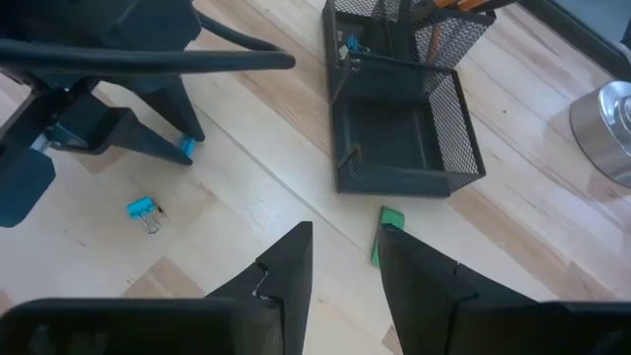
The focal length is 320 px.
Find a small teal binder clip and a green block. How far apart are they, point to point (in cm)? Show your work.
Small teal binder clip: pixel (141, 208), depth ~ 21.5 cm
Green block: pixel (390, 216), depth ~ 26.1 cm
Difference in the image plane ~ 18.0 cm
Depth difference = 26.1 - 21.5 = 4.6 cm
Total distance = sqrt(difference in the image plane**2 + depth difference**2) = sqrt(18.0**2 + 4.6**2) = 18.6 cm
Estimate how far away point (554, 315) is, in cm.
3.8
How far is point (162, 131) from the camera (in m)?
0.245
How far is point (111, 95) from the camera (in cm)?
24.6
